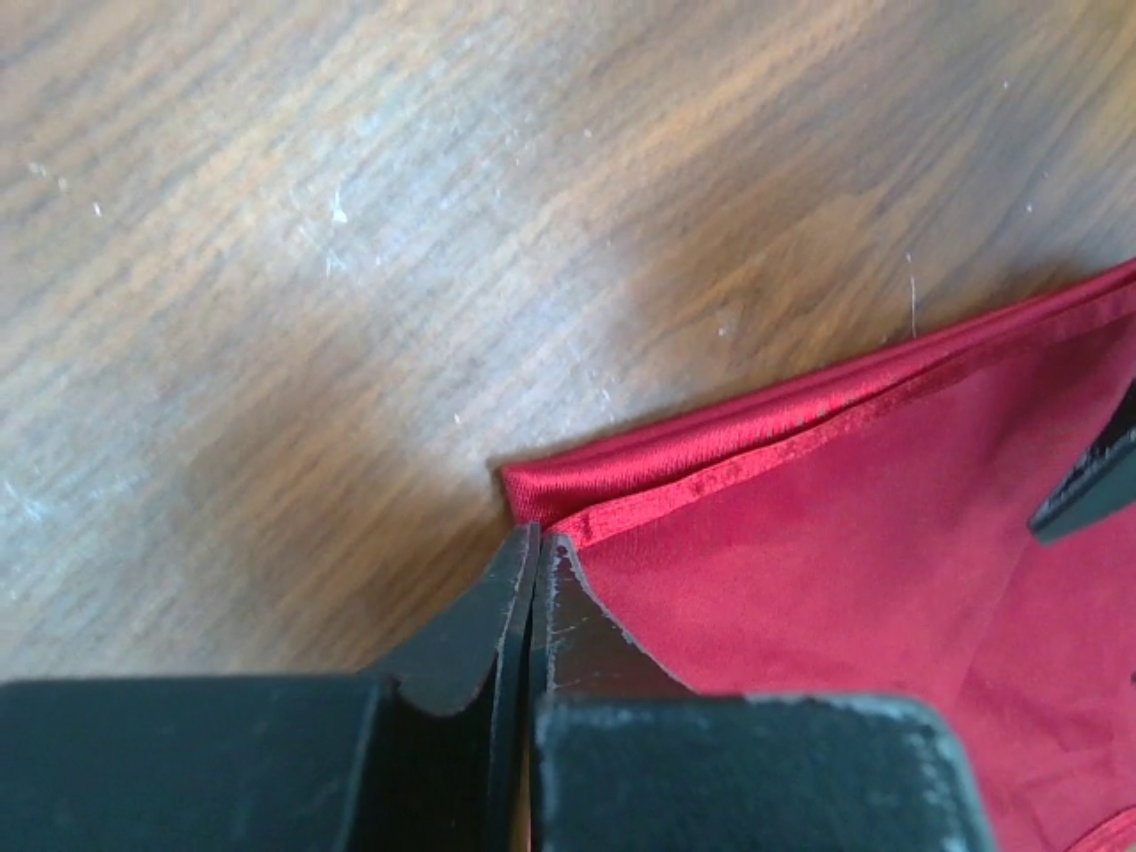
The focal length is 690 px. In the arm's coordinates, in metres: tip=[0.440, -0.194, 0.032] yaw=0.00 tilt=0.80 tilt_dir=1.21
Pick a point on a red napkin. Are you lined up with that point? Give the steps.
Red napkin: pixel (819, 533)
Spot straight below the gripper: (521, 529)
Offset right in the image ~ 0.087 m
Offset up in the image ~ -0.009 m
Image right, in the arm's axes = (cos(yaw), sin(yaw)) = (cos(0.00), sin(0.00)) = (1.000, 0.000)
Image up, in the arm's axes = (-sin(yaw), cos(yaw)) = (0.000, 1.000)
Move = offset right * image right + offset up * image up = 0.087 * (1.000, 0.000) + (-0.009) * (0.000, 1.000) = (0.087, -0.009) m
New position = tip + move = (0.440, -0.194) + (0.087, -0.009) = (0.527, -0.203) m
Distance to move = sqrt(0.087**2 + (-0.009)**2) = 0.087 m
Lined up (within 0.02 m)? 0.087 >= 0.02, so no
